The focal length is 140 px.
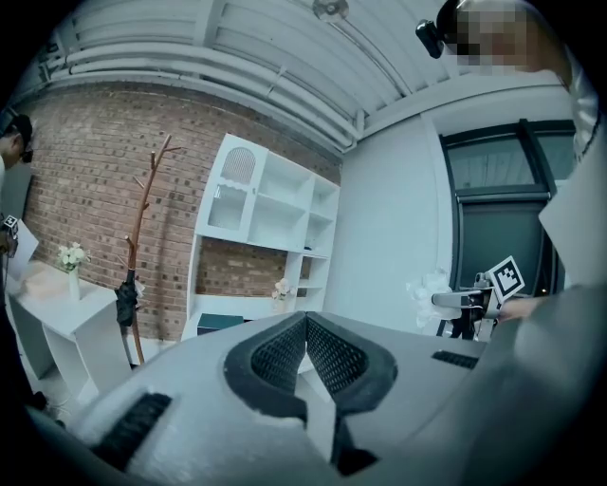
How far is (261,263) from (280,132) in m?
1.318

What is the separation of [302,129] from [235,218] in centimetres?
132.7

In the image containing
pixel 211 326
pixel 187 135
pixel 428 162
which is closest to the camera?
pixel 211 326

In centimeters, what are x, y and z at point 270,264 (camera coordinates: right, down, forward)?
(-28.7, 19.3, 123.9)

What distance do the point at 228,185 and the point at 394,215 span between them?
50.51 inches

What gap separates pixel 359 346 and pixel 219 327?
2.521 feet

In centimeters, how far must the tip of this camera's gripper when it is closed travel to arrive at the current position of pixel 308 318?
1.2

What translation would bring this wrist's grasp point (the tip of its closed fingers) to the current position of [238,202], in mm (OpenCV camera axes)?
(-390, -289, 678)

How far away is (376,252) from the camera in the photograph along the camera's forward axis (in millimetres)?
1198

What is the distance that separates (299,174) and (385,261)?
3.376 ft

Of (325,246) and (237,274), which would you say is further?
(325,246)

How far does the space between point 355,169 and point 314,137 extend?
617mm

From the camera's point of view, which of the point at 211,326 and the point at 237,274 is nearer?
the point at 211,326

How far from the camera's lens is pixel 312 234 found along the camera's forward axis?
4.455ft

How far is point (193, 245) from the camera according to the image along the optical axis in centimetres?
66.6

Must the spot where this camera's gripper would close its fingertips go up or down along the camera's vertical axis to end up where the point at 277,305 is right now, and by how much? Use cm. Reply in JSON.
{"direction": "down", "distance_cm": 41.5}

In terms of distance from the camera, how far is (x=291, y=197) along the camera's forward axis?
124.9 cm

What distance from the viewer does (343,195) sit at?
163.3 centimetres

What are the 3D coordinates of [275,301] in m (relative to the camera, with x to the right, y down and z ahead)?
(-0.214, 0.455, 1.049)

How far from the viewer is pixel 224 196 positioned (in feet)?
2.435

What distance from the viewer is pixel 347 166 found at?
166.4cm

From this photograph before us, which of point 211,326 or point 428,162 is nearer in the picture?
point 211,326

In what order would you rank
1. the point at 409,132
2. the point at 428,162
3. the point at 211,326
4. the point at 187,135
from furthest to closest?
the point at 409,132
the point at 428,162
the point at 187,135
the point at 211,326

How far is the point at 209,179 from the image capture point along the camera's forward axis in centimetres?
68.3

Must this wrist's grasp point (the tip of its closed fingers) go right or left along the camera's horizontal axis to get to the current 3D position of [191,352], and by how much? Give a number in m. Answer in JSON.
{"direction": "left", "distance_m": 0.062}

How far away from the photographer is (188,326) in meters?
0.586

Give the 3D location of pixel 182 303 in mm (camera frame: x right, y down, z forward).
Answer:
(-909, 458, 843)
